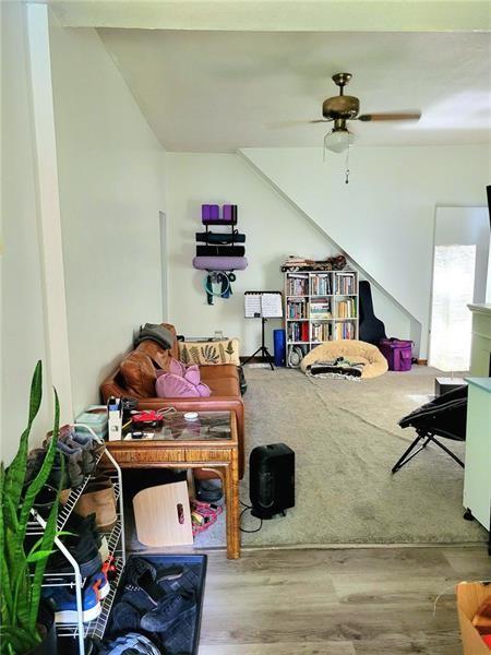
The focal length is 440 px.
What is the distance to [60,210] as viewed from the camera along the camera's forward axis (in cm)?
203

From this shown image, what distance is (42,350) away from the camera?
1.93m

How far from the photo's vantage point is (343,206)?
5762mm

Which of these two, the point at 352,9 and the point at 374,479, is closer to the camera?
the point at 352,9

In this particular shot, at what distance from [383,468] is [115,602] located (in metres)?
1.91

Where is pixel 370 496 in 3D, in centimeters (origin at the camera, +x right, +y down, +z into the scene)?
(76, 102, 264)

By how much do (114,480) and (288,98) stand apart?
3357 mm

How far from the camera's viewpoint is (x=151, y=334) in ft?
12.5

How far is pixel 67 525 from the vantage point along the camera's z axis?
5.32 ft

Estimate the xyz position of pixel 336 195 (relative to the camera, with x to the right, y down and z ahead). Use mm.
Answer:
(1199, -1730, 5734)

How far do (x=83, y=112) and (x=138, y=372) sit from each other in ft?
5.15

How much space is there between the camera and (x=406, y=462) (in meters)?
3.00

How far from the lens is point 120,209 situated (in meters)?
3.30

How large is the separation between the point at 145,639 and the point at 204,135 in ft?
15.7

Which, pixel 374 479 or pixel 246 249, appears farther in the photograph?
pixel 246 249

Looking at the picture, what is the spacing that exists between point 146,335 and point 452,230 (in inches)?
169

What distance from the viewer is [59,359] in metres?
2.04

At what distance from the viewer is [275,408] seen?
4258 mm

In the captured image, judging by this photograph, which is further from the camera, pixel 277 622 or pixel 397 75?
pixel 397 75

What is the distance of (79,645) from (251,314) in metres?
4.63

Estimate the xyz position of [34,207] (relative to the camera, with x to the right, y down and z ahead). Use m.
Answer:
(-0.90, -0.51, 1.87)

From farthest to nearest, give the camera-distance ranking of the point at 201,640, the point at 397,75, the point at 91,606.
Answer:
the point at 397,75, the point at 201,640, the point at 91,606

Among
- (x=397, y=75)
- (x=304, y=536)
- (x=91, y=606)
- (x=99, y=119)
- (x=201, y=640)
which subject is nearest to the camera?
(x=91, y=606)
